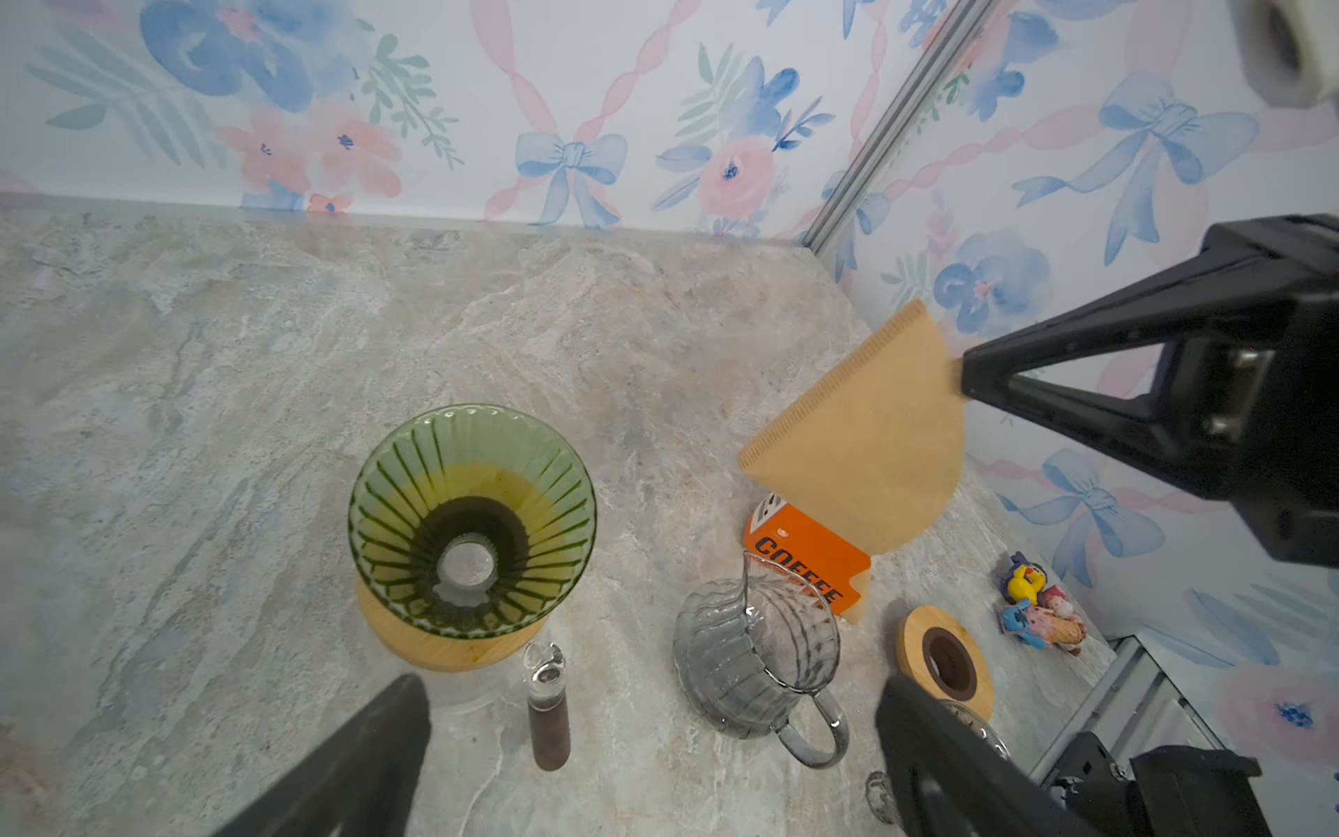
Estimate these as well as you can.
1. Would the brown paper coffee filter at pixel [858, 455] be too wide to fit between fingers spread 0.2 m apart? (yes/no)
no
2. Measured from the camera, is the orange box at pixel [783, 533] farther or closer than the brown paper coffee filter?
farther
